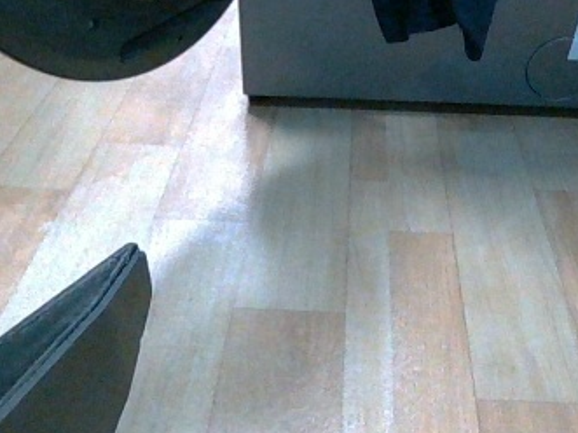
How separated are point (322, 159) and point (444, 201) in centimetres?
19.5

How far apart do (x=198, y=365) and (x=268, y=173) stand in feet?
1.115

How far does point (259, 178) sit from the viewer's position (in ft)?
3.312

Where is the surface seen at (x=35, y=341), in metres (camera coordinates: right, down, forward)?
(-0.028, 0.014, 0.083)

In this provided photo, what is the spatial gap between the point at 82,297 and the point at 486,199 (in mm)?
933

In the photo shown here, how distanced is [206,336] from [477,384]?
0.974 feet

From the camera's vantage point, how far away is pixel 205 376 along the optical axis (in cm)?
75.4

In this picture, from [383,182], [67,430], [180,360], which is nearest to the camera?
[67,430]

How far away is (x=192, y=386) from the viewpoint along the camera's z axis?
0.744 m

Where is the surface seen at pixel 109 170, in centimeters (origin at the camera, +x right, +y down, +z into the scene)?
(-25.5, -6.8, 102.4)

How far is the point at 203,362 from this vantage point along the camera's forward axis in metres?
0.768

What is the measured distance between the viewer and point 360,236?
91.7 centimetres

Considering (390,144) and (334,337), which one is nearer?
(334,337)

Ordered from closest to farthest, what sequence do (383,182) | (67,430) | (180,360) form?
(67,430) → (180,360) → (383,182)

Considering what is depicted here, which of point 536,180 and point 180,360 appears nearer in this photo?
point 180,360

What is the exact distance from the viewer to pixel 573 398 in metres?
0.720

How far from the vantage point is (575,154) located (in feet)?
3.474

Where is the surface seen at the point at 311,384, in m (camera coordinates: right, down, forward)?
(0.025, 0.173, 0.744)

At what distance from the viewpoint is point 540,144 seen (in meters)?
1.080

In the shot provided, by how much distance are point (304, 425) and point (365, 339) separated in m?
0.127

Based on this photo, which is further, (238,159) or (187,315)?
(238,159)

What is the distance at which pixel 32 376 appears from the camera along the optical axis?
0.078 m

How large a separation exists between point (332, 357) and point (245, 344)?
0.316ft
